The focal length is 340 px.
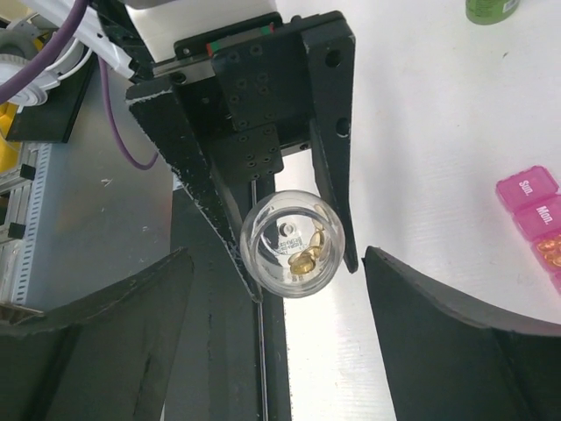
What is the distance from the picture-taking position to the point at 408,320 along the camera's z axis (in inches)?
3.89

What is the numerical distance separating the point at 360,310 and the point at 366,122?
21.0 cm

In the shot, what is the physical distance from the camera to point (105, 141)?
0.609m

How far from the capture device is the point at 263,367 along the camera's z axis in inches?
14.48

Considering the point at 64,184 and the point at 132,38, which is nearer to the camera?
the point at 132,38

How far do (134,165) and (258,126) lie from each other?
1.406 ft

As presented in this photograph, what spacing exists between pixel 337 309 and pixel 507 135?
236mm

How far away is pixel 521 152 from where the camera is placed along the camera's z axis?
0.316 m

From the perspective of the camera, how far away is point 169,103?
141mm

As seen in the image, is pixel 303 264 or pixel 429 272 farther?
pixel 429 272

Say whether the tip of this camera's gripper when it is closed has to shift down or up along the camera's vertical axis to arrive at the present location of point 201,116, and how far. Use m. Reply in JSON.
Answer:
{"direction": "up", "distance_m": 0.069}

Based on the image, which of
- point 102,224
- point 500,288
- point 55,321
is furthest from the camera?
point 102,224

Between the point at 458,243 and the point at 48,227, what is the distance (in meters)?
0.657

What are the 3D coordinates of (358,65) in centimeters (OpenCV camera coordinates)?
(9.5, -18.5, 42.0)

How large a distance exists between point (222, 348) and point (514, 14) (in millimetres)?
479

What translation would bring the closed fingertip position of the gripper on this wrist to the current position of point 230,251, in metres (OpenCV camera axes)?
(-0.026, 0.001, 0.030)

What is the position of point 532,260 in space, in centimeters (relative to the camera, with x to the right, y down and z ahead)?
(21.5, 3.9, 29.0)

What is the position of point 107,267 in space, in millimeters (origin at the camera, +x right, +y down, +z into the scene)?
(-266, 79, 519)

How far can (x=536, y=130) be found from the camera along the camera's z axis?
0.315 metres

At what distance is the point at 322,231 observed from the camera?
0.470 feet

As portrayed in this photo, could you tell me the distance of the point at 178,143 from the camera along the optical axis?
0.155 meters

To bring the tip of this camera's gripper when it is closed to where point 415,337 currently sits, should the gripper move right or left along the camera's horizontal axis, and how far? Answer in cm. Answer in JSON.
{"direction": "right", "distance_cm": 3.8}

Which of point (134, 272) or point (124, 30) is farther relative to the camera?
point (134, 272)

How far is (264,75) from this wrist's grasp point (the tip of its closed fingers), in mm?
83

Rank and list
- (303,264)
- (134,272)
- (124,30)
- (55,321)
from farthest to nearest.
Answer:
1. (134,272)
2. (124,30)
3. (303,264)
4. (55,321)

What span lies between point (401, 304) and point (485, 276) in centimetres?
24.7

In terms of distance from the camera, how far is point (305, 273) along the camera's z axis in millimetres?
147
